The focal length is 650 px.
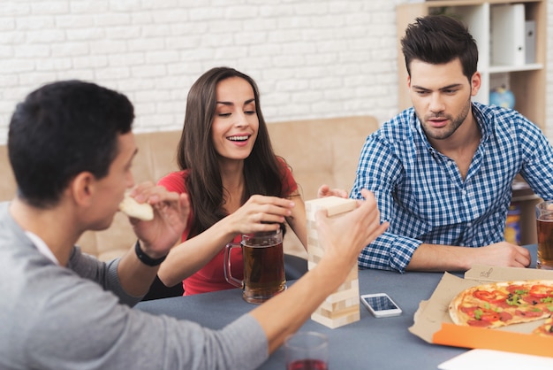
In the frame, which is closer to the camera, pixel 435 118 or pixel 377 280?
pixel 377 280

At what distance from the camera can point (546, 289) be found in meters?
1.58

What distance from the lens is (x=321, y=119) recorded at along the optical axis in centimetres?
394

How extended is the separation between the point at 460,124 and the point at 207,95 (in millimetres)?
882

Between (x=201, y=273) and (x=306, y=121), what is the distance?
192cm

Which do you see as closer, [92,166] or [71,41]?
[92,166]

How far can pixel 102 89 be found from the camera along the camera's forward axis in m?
1.22

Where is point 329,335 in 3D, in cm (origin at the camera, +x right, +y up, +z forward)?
(12, -34, 146)

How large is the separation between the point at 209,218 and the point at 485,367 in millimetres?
1074

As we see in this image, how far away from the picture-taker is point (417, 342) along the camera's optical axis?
4.56 ft

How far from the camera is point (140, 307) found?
1.71 m

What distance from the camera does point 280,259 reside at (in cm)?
168

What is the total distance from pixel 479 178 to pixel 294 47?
6.71 ft

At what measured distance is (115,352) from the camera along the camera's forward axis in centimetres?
109

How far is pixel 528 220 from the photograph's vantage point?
4.19 meters

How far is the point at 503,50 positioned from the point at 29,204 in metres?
3.72

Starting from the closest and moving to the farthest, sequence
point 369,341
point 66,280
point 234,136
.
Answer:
point 66,280 → point 369,341 → point 234,136

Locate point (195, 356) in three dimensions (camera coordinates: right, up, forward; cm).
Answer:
(-14, -30, 115)

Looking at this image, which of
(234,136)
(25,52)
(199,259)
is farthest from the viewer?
(25,52)

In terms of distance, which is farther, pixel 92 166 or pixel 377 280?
pixel 377 280

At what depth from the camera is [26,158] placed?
3.75 feet

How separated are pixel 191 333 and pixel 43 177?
0.38 metres

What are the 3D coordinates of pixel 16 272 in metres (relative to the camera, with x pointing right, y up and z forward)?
(-0.44, -0.15, 1.10)
